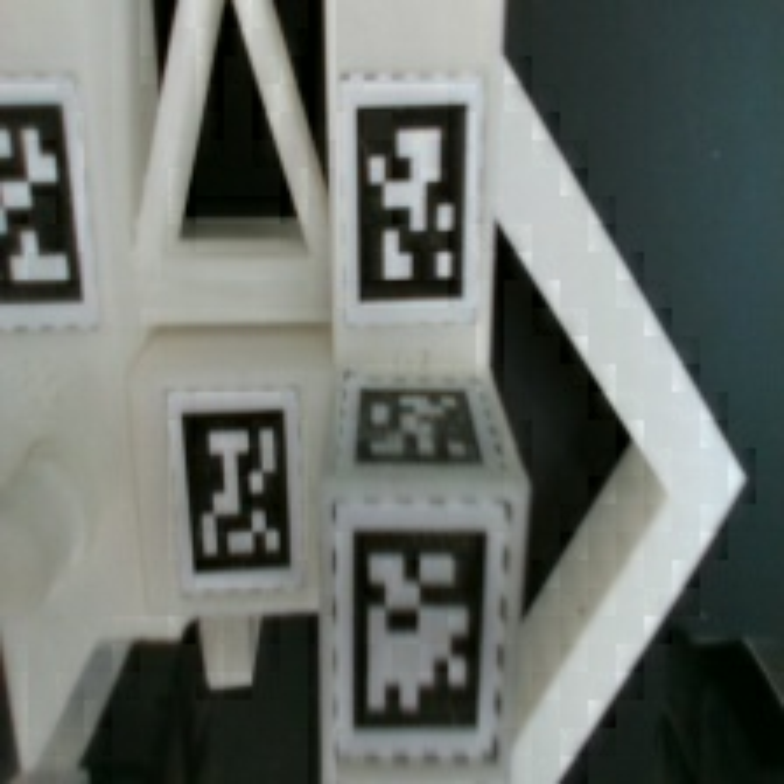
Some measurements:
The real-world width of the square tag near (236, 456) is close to 0.9in.
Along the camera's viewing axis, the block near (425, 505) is 3.1in out.
